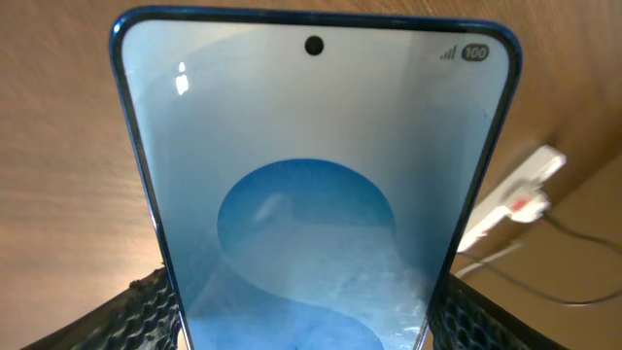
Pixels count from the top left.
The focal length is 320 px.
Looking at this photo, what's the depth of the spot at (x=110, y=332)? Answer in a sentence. It's 0.056 meters away.
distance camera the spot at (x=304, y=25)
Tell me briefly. About 0.058 meters.
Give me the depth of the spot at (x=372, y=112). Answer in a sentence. That's 0.066 meters.
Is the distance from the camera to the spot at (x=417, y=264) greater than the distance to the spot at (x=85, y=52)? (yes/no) No
